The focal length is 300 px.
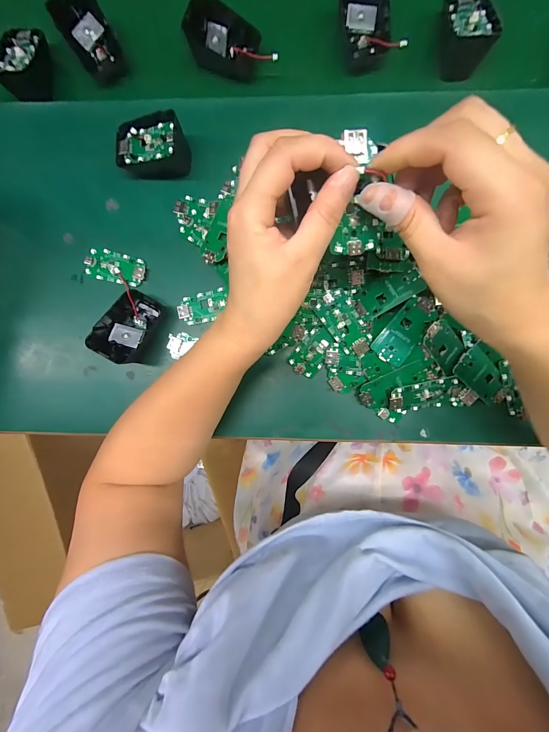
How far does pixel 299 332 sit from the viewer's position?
28.9cm

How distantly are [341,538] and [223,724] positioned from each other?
0.379 feet

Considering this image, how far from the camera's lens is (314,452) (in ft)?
1.239

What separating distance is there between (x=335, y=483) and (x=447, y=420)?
5.26 inches

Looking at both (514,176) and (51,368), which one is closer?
(514,176)

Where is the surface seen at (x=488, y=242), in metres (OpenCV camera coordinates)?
(0.099, -0.057, 0.140)

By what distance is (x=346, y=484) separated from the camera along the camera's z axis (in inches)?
13.01

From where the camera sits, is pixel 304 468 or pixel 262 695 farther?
pixel 304 468

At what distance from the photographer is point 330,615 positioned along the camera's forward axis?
0.541 ft

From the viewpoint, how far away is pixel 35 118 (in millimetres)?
325

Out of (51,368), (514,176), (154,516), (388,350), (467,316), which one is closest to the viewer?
(514,176)

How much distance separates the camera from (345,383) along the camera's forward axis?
0.967 ft

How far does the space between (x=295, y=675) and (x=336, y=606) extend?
3.6cm

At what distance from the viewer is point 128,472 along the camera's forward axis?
24.1cm

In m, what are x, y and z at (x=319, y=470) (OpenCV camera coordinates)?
(0.054, 0.124, 0.358)

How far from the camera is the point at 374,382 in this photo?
0.282 m

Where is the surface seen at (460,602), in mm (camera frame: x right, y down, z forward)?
(118, 150, 191)

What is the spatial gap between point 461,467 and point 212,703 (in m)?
0.318

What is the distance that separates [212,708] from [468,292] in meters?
0.232

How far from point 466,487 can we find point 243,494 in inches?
12.31

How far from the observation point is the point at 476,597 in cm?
17.3

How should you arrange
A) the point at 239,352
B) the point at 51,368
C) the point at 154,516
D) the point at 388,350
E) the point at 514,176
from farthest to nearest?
1. the point at 51,368
2. the point at 388,350
3. the point at 154,516
4. the point at 239,352
5. the point at 514,176
